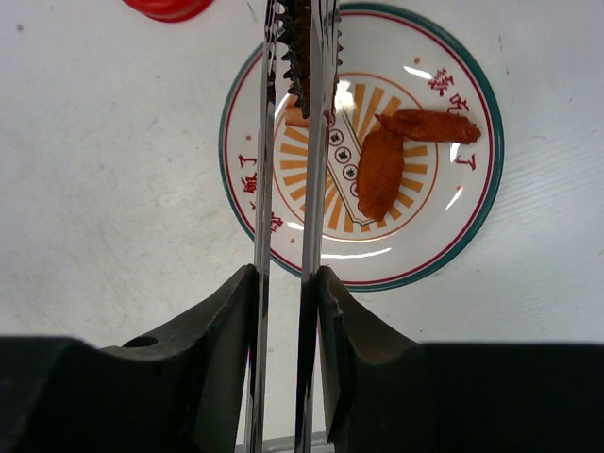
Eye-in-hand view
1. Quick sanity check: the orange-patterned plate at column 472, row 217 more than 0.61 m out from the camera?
No
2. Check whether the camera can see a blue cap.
No
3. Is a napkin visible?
No
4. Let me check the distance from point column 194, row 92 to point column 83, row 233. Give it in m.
Approximately 0.210 m
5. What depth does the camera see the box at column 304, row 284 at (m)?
Box not visible
